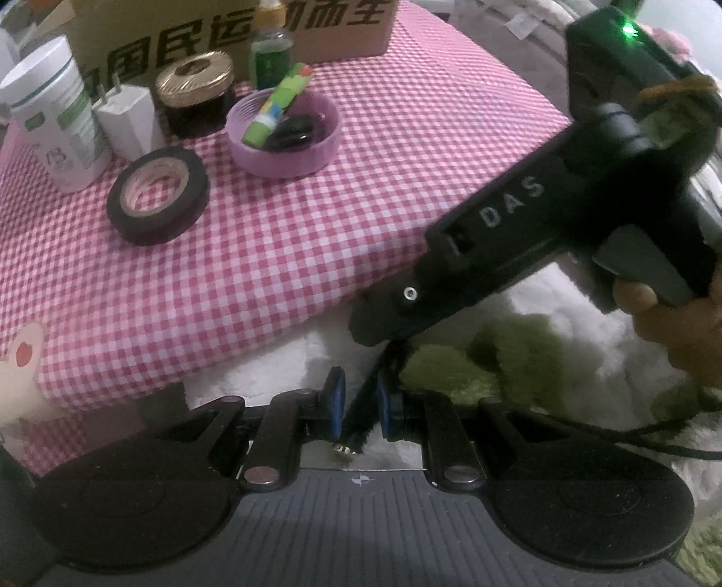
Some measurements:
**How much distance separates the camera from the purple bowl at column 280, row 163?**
Looks like 174 mm.

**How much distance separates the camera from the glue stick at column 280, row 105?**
Looks like 174 mm.

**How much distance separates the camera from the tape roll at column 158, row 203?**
Looks like 167 mm.

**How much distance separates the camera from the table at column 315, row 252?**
Looks like 171 mm.

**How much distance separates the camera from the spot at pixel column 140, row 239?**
Looks like 150 mm.

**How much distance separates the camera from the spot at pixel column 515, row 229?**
Looks like 94 mm.

